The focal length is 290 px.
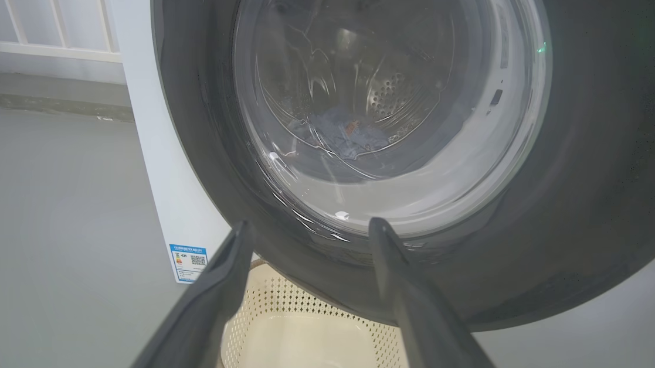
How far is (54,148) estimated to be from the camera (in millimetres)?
750

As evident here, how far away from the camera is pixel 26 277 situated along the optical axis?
0.494 meters

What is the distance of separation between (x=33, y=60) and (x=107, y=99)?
342 millimetres

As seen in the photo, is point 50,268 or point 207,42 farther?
point 50,268

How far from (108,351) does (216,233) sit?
25.1cm

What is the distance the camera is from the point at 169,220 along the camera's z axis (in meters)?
0.451

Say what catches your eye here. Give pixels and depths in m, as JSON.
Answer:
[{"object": "basket", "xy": [297, 347], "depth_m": 0.505}]

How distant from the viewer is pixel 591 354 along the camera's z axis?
0.550 m

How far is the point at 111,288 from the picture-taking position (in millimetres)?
521

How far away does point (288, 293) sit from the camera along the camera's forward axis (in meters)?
0.526

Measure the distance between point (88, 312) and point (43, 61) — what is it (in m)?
0.973

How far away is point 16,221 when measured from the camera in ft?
1.878

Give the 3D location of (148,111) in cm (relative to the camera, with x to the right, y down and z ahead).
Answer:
(-23.2, -9.4, 36.0)

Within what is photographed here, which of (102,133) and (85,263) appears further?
(102,133)

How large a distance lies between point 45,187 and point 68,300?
1.118 feet

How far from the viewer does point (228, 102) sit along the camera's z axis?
34.0cm

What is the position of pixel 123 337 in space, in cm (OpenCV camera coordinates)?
(-33.8, 25.5, 46.0)
